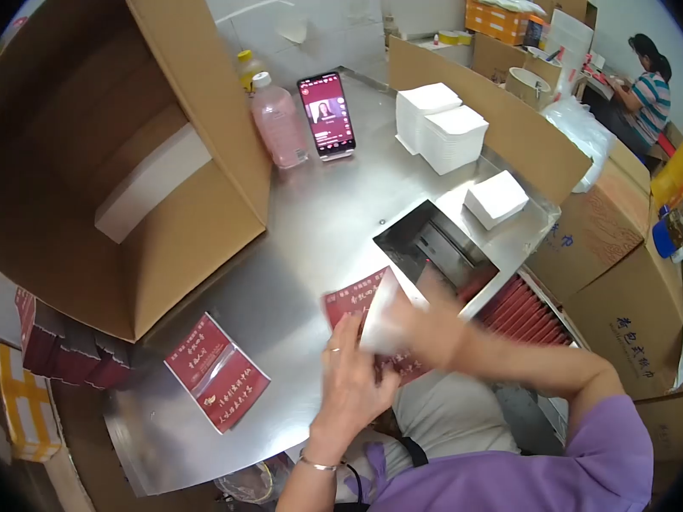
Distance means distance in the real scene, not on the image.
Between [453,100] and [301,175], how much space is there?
0.339 metres

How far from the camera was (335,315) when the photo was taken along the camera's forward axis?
36.4 centimetres

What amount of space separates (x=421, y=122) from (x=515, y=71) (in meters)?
0.285

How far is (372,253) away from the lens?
1.313 ft

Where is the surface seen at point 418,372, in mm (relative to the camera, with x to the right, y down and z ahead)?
(102, 156, 315)

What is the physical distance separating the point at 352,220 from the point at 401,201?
0.091 meters

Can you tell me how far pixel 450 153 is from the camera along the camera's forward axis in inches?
15.71

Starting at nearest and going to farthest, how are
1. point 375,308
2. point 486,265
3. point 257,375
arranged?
1. point 375,308
2. point 257,375
3. point 486,265

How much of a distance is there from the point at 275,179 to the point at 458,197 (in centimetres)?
37.0

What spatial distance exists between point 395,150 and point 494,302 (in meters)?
0.350

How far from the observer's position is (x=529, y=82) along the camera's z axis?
341 millimetres

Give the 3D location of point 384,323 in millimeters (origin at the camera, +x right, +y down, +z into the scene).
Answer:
(46, 73, 275)

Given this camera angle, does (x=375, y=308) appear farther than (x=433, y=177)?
No

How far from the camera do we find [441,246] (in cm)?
55.4

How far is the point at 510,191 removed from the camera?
1.197ft

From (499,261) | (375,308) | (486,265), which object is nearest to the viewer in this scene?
(375,308)

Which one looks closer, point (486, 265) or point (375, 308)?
point (375, 308)

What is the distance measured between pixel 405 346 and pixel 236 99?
0.441m

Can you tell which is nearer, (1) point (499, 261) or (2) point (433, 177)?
(1) point (499, 261)

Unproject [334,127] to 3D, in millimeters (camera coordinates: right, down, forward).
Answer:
(-13, -240, 449)

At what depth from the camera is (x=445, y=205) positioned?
0.423 m

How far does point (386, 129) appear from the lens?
52.1cm

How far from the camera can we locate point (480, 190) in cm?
37.0
